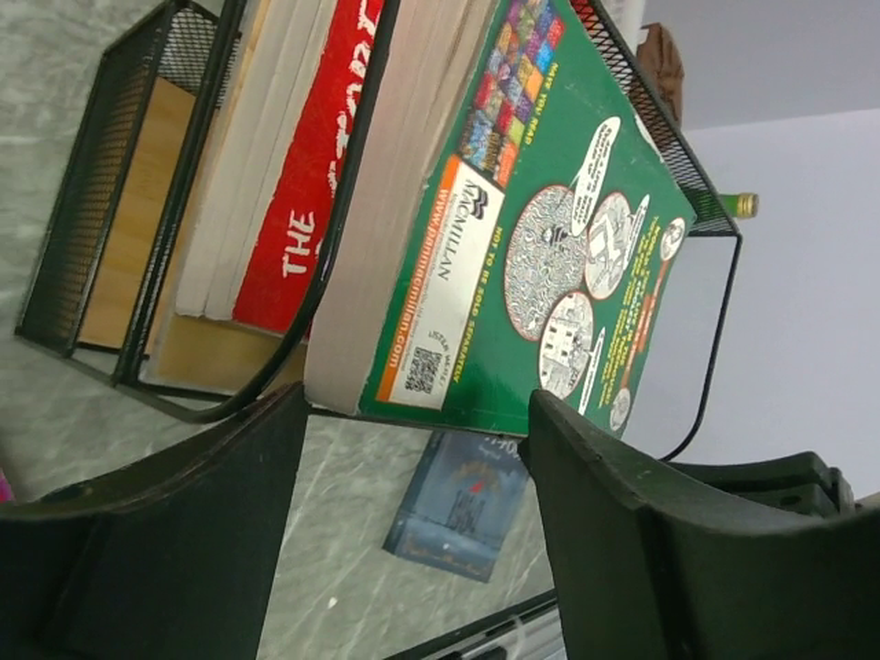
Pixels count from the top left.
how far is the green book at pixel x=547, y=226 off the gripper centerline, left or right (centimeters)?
4.3 centimeters to the right.
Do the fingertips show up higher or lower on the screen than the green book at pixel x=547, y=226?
Lower.
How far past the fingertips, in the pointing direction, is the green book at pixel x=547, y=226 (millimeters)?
65 millimeters.
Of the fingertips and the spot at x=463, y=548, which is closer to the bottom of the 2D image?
The spot at x=463, y=548.
